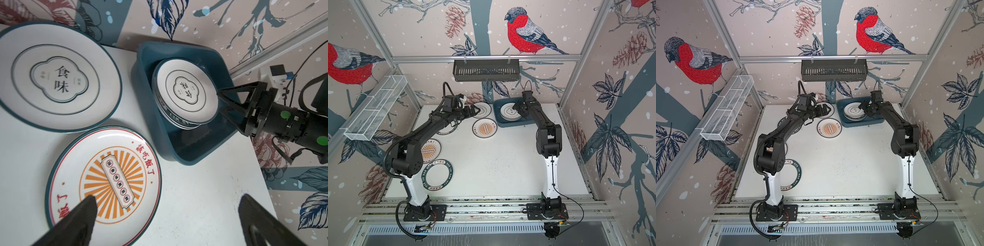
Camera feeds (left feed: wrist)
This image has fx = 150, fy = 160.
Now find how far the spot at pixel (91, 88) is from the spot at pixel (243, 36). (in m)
0.483 metres

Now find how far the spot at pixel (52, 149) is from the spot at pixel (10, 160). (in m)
0.044 metres

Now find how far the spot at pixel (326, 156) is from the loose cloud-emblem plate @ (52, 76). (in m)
0.464 metres

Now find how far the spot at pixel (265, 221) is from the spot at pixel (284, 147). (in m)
0.671 metres

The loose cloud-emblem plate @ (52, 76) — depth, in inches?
9.5 inches

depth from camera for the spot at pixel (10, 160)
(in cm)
19.6 centimetres

